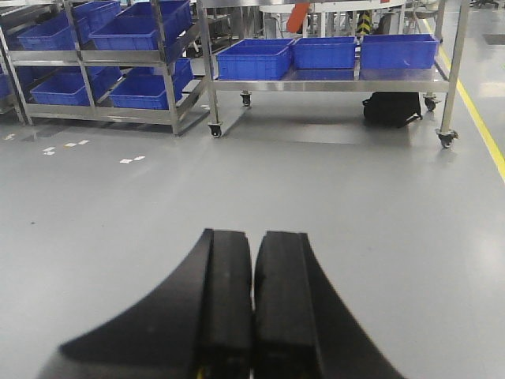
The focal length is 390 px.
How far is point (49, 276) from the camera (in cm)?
144.8
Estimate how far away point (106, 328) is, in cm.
7.5
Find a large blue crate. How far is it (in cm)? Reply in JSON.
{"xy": [260, 62], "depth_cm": 233.6}
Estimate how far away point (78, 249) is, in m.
1.575
